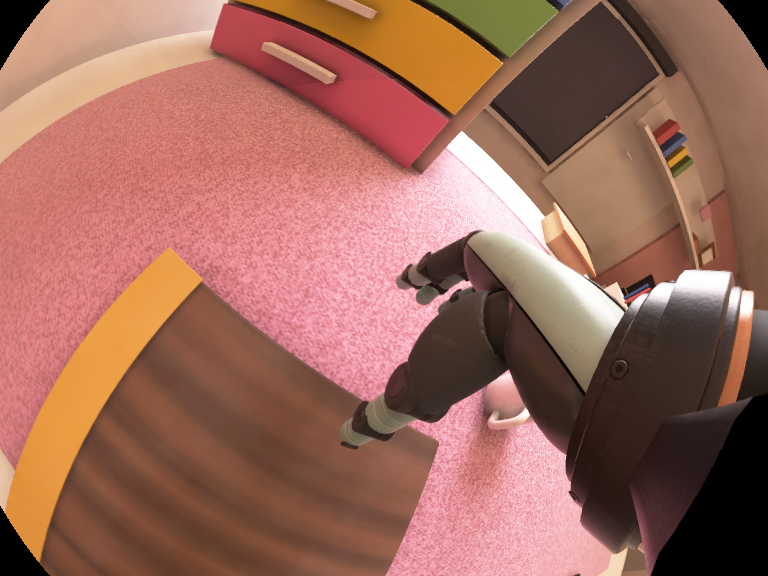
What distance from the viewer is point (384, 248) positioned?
35.2 cm

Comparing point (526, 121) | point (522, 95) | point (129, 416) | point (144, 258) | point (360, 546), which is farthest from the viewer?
point (526, 121)

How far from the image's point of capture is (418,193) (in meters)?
0.468

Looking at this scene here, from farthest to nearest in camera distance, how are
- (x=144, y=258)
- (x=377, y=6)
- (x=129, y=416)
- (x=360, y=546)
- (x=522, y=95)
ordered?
1. (x=522, y=95)
2. (x=377, y=6)
3. (x=144, y=258)
4. (x=360, y=546)
5. (x=129, y=416)

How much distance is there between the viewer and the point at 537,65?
1292 millimetres

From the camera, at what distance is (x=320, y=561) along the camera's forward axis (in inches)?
4.72

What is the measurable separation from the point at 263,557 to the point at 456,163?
0.824 metres

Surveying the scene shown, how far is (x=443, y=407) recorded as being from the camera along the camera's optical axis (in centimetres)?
8.8

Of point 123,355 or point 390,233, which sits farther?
point 390,233

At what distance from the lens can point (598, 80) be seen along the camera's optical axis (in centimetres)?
112.3

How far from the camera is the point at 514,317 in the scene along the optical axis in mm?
64

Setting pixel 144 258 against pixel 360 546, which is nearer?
pixel 360 546

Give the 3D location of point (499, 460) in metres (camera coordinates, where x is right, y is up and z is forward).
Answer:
(0.161, -0.241, 0.293)

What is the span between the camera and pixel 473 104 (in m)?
0.373

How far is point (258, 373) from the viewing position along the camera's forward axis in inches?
6.82

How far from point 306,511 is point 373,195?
399 mm

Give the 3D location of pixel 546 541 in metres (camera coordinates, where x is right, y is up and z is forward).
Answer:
(0.296, -0.462, 0.258)

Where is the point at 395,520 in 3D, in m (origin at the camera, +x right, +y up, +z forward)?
(0.010, -0.198, 0.165)

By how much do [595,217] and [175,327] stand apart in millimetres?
2919

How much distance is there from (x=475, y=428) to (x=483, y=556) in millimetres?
198

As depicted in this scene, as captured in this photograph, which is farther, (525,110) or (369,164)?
(525,110)

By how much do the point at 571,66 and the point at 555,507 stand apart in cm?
254.7

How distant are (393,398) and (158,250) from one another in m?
0.253
